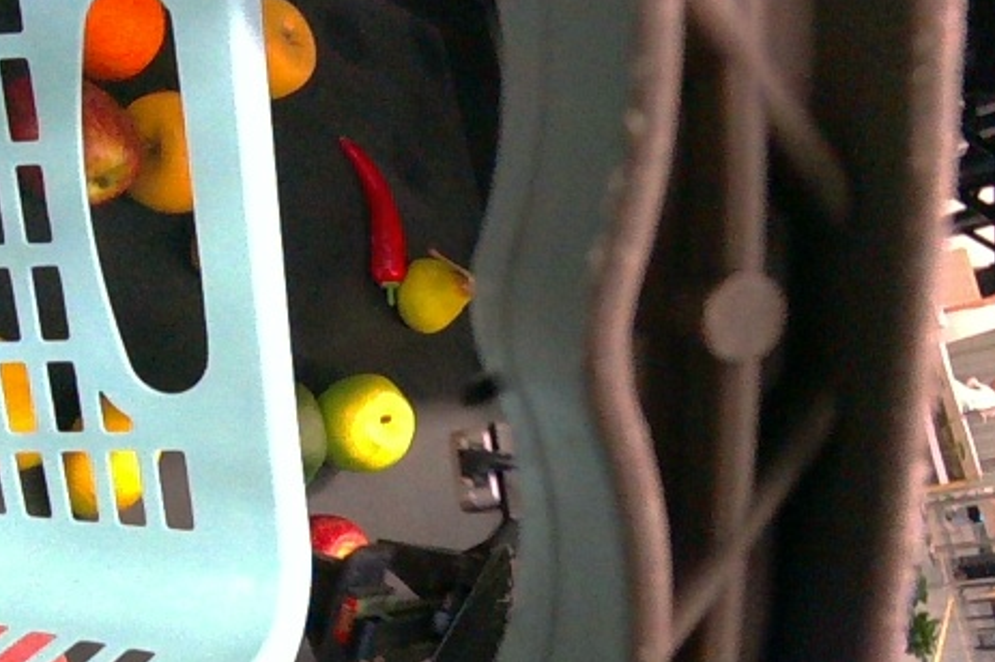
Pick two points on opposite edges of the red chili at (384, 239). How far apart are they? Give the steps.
Physical span ≈ 13.7 cm
Opposite edges: (362, 148), (397, 290)
Span in pixels = √((397 − 362)² + (290 − 148)²) = 146 px
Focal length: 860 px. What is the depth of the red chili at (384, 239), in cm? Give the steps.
Depth = focal length × physical span / span in pixels = 860 × 13.7 / 146 = 80.7 cm
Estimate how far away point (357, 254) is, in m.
0.77
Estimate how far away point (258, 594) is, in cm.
22.4
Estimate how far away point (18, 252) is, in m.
0.22
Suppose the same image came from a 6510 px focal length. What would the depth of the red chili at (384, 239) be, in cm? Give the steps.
Depth = focal length × physical span / span in pixels = 6510 × 13.7 / 146 = 610.9 cm
